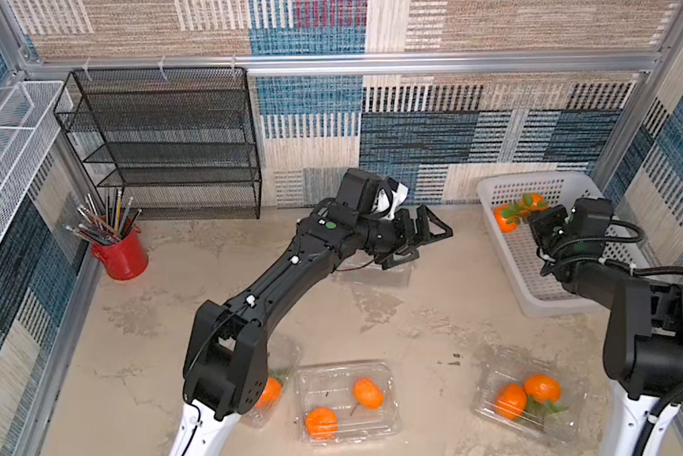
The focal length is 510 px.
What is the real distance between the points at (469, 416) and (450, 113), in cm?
61.3
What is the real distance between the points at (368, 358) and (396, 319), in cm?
10.1
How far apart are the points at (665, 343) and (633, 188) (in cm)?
61.2
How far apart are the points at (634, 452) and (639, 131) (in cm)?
73.2
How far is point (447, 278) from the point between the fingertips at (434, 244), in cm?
17.9
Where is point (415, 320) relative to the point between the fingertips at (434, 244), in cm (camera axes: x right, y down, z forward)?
-1.2, 15.1, 12.3
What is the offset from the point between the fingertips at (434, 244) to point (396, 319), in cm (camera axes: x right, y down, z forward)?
-5.1, 14.9, 12.4
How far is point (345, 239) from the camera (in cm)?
74.7
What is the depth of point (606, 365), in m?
0.641
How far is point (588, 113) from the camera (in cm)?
108.0
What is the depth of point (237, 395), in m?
0.615
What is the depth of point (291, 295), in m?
0.662
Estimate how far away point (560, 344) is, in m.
1.003
